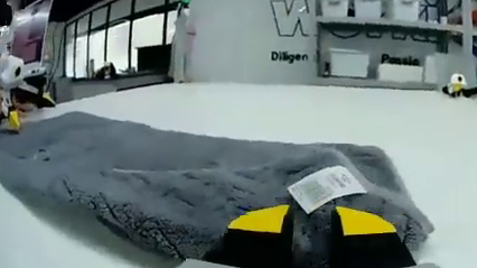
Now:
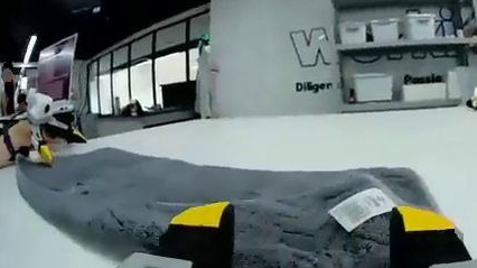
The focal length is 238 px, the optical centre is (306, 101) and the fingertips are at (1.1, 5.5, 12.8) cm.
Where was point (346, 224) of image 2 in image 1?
[305, 205]
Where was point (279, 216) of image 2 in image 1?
[235, 190]
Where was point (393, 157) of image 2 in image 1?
[363, 135]
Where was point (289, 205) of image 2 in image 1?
[247, 178]
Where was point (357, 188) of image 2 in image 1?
[322, 164]
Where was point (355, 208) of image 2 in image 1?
[316, 187]
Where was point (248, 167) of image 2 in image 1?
[212, 134]
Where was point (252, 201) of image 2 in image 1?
[210, 171]
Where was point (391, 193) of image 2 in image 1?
[357, 172]
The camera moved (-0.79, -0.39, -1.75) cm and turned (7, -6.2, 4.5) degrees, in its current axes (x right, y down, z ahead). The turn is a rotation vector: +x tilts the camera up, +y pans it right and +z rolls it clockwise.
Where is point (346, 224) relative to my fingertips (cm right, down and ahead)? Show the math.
Same point in image 1: (305, 205)
Lens distortion: too large to triangulate
Depth by eye ≈ 14.8 cm
Right of the camera ≈ 2.8 cm
Down from the camera ≈ 8.6 cm
Offset = (right, down, depth) − fingertips = (2.8, 8.6, 14.8) − (1.1, 5.5, 12.8) = (1.7, 3.1, 2.0) cm
Would closing now pinch that exact spot? no
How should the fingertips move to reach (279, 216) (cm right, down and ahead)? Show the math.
Same point in image 1: (235, 190)
Lens distortion: too large to triangulate
Depth by eye ≈ 19.2 cm
Right of the camera ≈ -2.5 cm
Down from the camera ≈ 10.3 cm
Offset = (right, down, depth) − fingertips = (-2.5, 10.3, 19.2) − (1.1, 5.5, 12.8) = (-3.6, 4.8, 6.4) cm
Would closing now pinch that exact spot? no
